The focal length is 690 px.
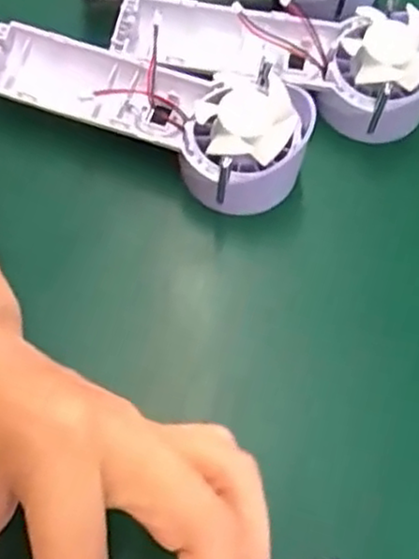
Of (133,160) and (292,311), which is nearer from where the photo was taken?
(133,160)

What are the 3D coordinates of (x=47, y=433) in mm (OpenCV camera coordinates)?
(-46, 44, 204)

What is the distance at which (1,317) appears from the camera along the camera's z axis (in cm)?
27.4

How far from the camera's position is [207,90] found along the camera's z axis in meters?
0.34

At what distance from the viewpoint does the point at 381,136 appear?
363 millimetres

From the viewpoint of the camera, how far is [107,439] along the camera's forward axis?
0.21 m

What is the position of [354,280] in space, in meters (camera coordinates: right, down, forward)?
(0.089, 0.001, 0.425)

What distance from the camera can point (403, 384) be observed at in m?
0.46

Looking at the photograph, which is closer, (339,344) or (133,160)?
(133,160)

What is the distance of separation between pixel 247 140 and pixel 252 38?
87 mm

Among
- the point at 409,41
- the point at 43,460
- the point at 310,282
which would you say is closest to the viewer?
the point at 43,460

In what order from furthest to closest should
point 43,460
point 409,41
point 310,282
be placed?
point 310,282
point 409,41
point 43,460

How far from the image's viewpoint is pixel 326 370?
461 millimetres

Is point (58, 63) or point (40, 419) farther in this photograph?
point (58, 63)

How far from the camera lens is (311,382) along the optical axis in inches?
18.33

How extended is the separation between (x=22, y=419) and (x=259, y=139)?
165 mm

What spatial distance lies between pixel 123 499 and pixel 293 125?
18.9 centimetres

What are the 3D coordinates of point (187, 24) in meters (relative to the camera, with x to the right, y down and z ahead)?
(-0.012, -0.141, 0.375)

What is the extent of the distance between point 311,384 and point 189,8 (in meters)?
0.25

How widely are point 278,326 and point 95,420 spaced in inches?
9.60

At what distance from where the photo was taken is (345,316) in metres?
0.44

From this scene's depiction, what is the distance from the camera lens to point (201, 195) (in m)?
0.35

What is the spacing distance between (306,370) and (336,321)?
4.3 cm
